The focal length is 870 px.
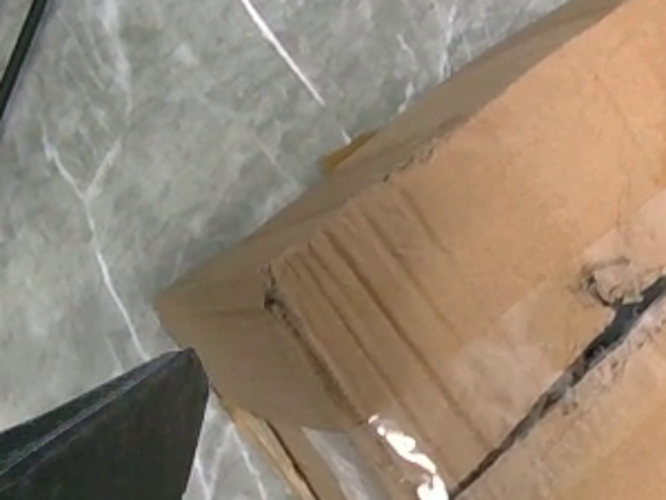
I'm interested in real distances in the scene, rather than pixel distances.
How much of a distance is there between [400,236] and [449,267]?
0.016 metres

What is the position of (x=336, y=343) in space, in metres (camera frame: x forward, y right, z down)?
(0.220, 0.001, 0.023)

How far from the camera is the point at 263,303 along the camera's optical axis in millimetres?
222

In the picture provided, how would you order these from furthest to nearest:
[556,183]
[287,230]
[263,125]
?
[263,125] > [287,230] > [556,183]

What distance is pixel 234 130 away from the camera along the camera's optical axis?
1.323 ft

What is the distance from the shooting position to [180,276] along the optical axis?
0.391 meters

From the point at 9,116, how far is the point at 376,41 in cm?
16.6

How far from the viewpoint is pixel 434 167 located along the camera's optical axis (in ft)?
0.767

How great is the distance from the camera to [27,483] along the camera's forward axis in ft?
0.324

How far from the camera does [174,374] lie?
0.466 ft

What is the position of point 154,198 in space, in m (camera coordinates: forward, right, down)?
(0.391, -0.075, -0.022)

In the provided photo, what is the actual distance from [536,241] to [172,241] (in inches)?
7.70

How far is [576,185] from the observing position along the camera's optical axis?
24.7cm

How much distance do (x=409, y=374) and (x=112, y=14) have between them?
23.9 centimetres

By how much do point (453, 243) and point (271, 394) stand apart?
81 millimetres

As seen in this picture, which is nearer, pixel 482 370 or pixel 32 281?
pixel 482 370

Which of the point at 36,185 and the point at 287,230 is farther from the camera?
the point at 36,185

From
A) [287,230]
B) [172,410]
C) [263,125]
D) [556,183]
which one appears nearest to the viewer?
[172,410]

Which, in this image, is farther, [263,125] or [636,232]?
[263,125]

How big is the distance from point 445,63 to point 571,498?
260 millimetres

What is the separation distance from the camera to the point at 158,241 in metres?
0.390

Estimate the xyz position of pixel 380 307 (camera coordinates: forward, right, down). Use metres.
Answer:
(0.226, 0.013, 0.015)

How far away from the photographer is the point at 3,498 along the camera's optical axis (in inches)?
3.70
